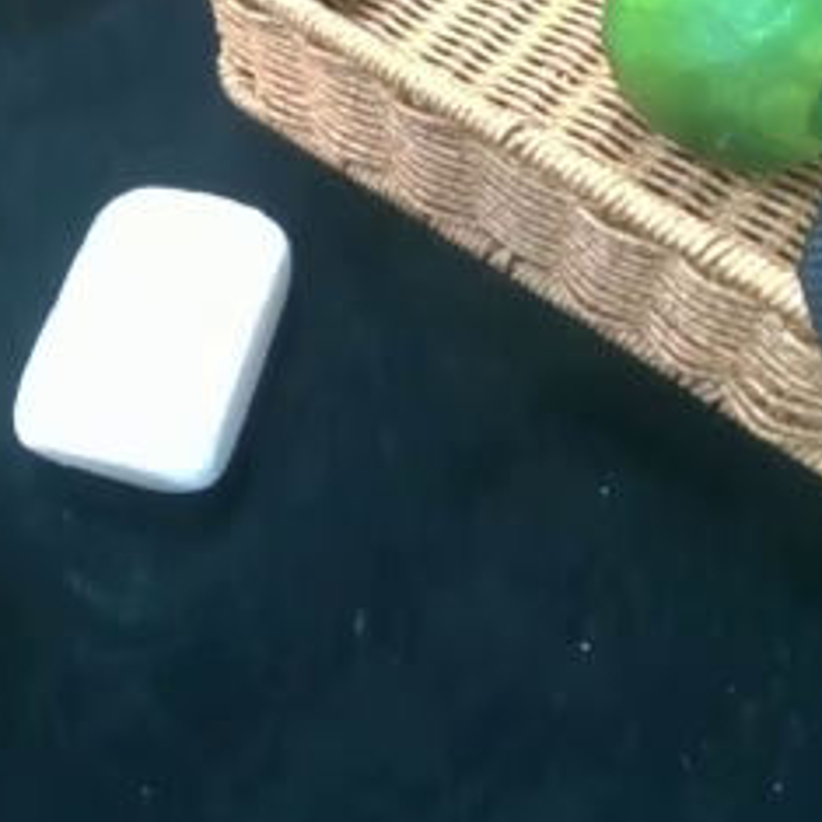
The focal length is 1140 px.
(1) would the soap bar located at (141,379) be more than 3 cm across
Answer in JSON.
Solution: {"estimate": true}
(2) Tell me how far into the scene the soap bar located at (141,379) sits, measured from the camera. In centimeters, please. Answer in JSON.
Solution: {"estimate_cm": 31.1}
